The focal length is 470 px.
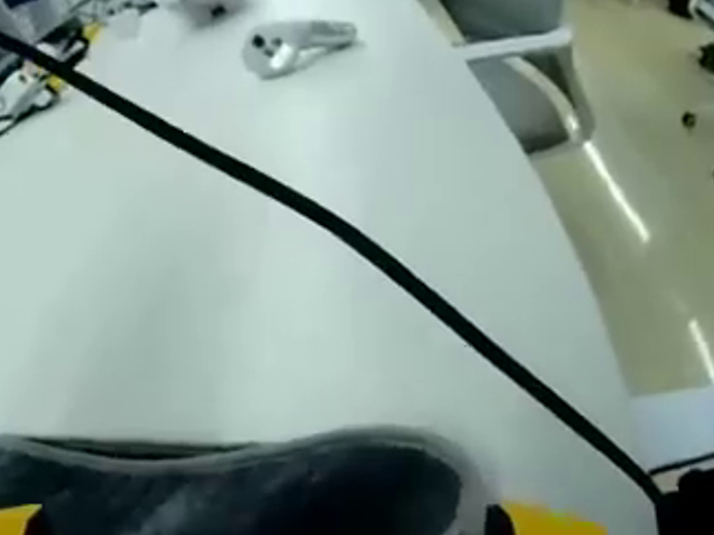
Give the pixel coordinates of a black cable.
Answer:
(385, 259)

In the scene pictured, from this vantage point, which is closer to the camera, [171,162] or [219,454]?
[219,454]

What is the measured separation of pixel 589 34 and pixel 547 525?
3264mm

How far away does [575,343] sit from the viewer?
21.0cm

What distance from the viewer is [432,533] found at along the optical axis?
0.135 m

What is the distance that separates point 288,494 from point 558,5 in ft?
2.522

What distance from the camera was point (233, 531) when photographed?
148 mm

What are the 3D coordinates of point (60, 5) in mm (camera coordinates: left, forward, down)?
(2444, 3059, -2432)

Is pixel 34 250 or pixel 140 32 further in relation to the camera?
pixel 140 32

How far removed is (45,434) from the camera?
0.708 ft

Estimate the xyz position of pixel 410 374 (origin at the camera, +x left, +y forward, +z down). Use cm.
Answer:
(-2.6, 21.3, 4.9)

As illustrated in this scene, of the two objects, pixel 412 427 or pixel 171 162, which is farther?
pixel 171 162

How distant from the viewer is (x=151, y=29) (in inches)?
33.54

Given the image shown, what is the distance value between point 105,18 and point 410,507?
1296mm

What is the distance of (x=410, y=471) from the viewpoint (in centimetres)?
14.8

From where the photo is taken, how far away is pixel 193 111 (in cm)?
46.6

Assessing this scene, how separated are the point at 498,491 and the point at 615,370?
0.083 m

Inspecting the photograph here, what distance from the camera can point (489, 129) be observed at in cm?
34.1
